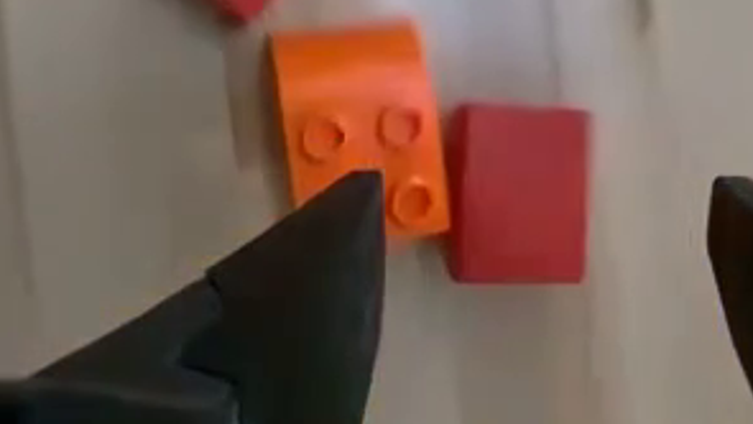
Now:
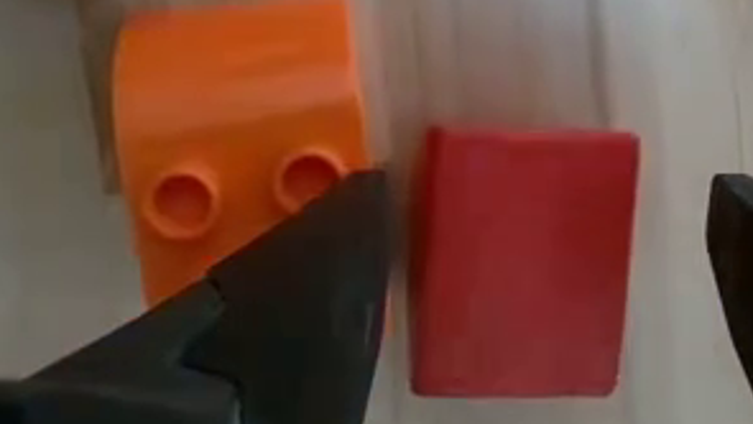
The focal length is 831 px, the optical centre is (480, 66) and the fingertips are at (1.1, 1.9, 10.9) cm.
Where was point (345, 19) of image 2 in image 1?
[415, 34]
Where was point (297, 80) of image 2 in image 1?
[392, 69]
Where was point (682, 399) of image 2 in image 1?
[623, 278]
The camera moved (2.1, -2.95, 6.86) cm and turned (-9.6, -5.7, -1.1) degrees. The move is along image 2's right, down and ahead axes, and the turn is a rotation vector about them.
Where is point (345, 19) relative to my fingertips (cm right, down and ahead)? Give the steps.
Same point in image 1: (415, 34)
Lens distortion: small
Corrected for the turn = (415, 34) rotated by (9.6, 5.7, 1.1) degrees = (499, -108)
Parallax in x = 499 − 345 = 154 px
Pixels from centre = 499 − 480 = 19 px
Depth = (focal length × move right − pixels from centre × move ahead) / parallax = (831 × 2.1 − 19 × 6.86) / 154 = (1745.1 − 130.34) / 154 = 1614.76 / 154 = 10.5 cm
Right of the camera = (x − centre x) × depth / focal length = (345 − 480) × 10.5 / 831 = -1.7 cm
Down from the camera = (y − centre y) × depth / focal length = (19 − 66) × 10.5 / 831 = -0.6 cm
From the fingertips = (right, down, depth) − fingertips = (-1.7, -0.6, 10.5) − (1.1, 1.9, 10.9) = (-2.8, -2.5, -0.4) cm
Between the fingers? no
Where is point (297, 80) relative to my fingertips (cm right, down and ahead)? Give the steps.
Same point in image 1: (392, 69)
Lens distortion: small
Corrected for the turn = (392, 69) rotated by (9.6, 5.7, 1.1) degrees = (476, -72)
Parallax in x = 476 − 297 = 179 px
Pixels from centre = 476 − 480 = -4 px
Depth = (focal length × move right − pixels from centre × move ahead) / parallax = (831 × 2.1 − (-4) × 6.86) / 179 = (1745.1 − (-27.44)) / 179 = 1772.54 / 179 = 9.9 cm
Right of the camera = (x − centre x) × depth / focal length = (297 − 480) × 9.9 / 831 = -2.2 cm
Down from the camera = (y − centre y) × depth / focal length = (80 − 66) × 9.9 / 831 = 0.2 cm
From the fingertips = (right, down, depth) − fingertips = (-2.2, 0.2, 9.9) − (1.1, 1.9, 10.9) = (-3.3, -1.7, -1.0) cm
Between the fingers? no
